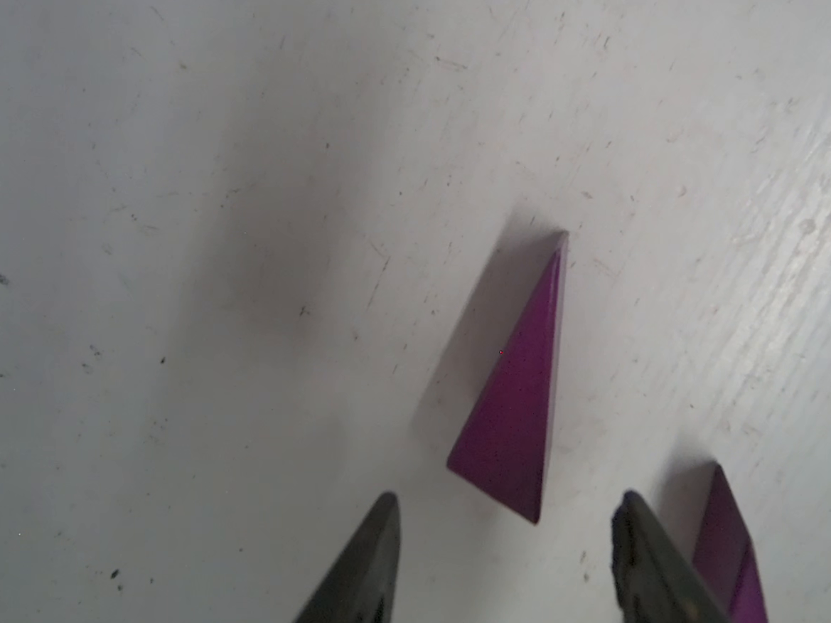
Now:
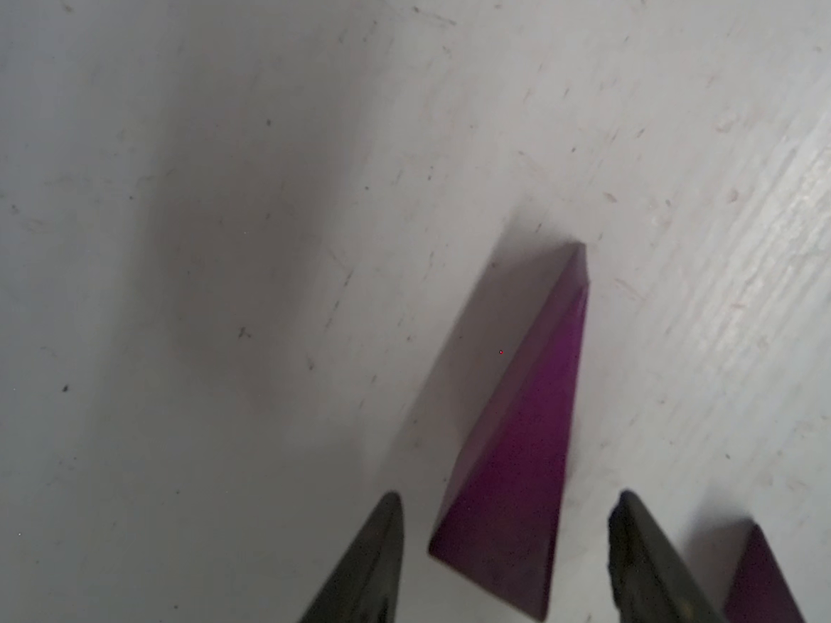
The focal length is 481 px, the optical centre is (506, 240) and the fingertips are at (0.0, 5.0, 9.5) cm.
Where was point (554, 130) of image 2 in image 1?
[542, 144]
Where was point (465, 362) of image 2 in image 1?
[477, 330]
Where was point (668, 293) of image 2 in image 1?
[636, 270]
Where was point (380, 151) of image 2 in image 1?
[411, 165]
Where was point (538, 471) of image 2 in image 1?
[528, 397]
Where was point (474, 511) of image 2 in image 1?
[480, 434]
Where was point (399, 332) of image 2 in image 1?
[425, 307]
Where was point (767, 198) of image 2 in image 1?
[709, 193]
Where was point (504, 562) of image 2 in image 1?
[503, 474]
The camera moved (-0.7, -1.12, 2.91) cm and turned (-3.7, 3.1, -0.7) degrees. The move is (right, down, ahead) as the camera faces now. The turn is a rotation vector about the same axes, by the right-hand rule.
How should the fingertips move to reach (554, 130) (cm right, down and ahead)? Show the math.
Same point in image 1: (542, 144)
Lens distortion: small
Corrected for the turn = (542, 144) rotated by (3.7, -3.1, 0.7) degrees = (518, 112)
Shift in x = 518 − 554 = -36 px
Pixels from centre = 518 − 506 = 12 px
Depth = (focal length × move right − pixels from centre × move ahead) ÷ shift = (481 × (-0.7) − 12 × 2.91) ÷ (-36) = (-336.7 − 34.92) ÷ (-36) = -371.62 ÷ (-36) = 10.3 cm
Right of the camera ≈ 1.0 cm
Down from the camera ≈ -2.2 cm
Offset = (right, down, depth) − fingertips = (1.0, -2.2, 10.3) − (0.0, 5.0, 9.5) = (1.0, -7.2, 0.8) cm
Would closing now pinch that exact spot? no
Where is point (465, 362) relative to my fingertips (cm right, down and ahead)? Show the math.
Same point in image 1: (477, 330)
Lens distortion: small
Corrected for the turn = (477, 330) rotated by (3.7, -3.1, 0.7) degrees = (450, 298)
Shift in y = 298 − 362 = -64 px
Pixels from centre = 298 − 240 = 58 px
Depth = (focal length × move down − pixels from centre × move ahead) ÷ shift = (481 × (-1.12) − 58 × 2.91) ÷ (-64) = (-538.72 − 168.78) ÷ (-64) = -707.5 ÷ (-64) = 11.1 cm
Right of the camera ≈ -1.0 cm
Down from the camera ≈ 2.6 cm
Offset = (right, down, depth) − fingertips = (-1.0, 2.6, 11.1) − (0.0, 5.0, 9.5) = (-1.0, -2.4, 1.6) cm
Would closing now pinch that exact spot? no
